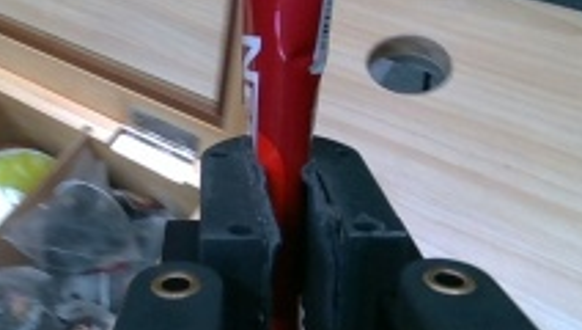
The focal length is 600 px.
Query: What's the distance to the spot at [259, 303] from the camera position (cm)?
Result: 7.9 centimeters
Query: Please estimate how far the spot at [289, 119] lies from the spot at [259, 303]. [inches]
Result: 1.1 inches
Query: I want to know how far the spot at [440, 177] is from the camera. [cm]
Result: 32.0 centimeters
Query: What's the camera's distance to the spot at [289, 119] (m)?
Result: 0.090 meters
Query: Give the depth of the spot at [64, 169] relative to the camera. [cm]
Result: 24.3 centimeters
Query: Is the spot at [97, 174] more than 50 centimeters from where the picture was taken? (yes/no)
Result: no
